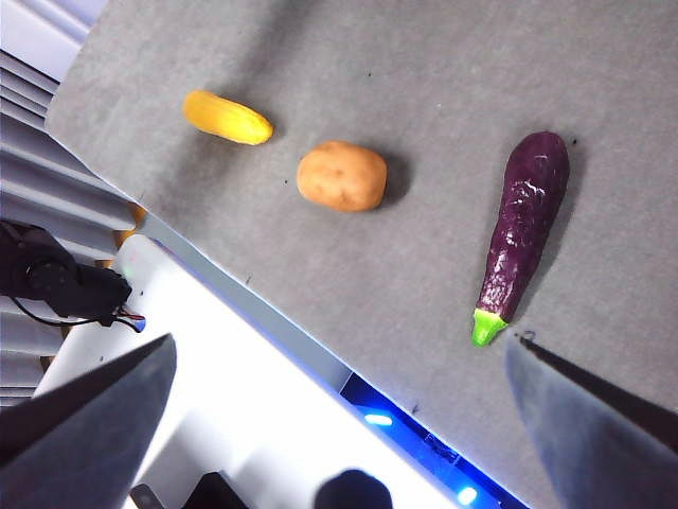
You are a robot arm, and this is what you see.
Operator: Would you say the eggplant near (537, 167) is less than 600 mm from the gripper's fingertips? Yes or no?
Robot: yes
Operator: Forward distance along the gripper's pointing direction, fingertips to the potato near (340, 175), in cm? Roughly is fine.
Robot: 29
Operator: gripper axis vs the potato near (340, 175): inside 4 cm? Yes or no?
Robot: yes
